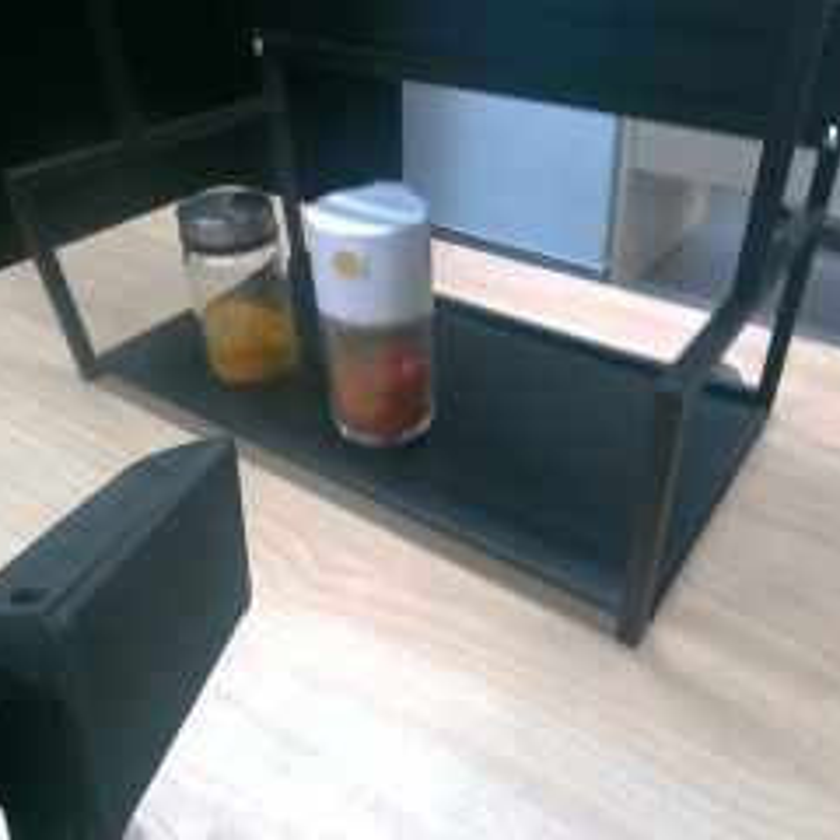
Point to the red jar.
column 376, row 316
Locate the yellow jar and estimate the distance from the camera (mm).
column 236, row 292, 431 millimeters
